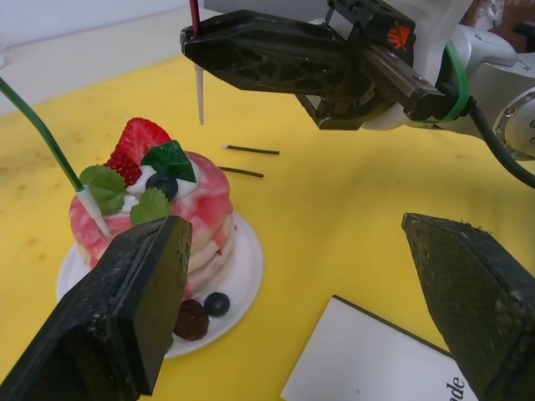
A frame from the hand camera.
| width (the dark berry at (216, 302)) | 1.3 cm. |
